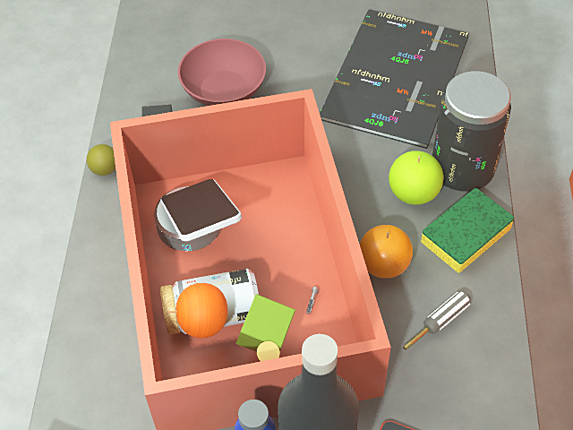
[request] How far is the point at (442, 240) from me, looking through this camera?
A: 4 feet B: 6 feet
[reply] A: 4 feet
[request] Work out how far the sponge at pixel (466, 229) is from the coin at pixel (268, 351). Answer in feet. Roughly is fine.
[reply] 1 foot
[request] How far into the scene is the point at (256, 93), counting from the camera?
A: 4 feet B: 8 feet C: 2 feet
[reply] A: 4 feet
[request] If I'm looking through this camera, how far away is the ball at pixel (101, 159)?
A: 2 feet B: 7 feet C: 1 foot D: 4 feet
[reply] D: 4 feet
[request] How much distance separates the camera from the jar at pixel (471, 129)?
A: 1 foot B: 2 feet C: 4 feet D: 7 feet
[reply] C: 4 feet
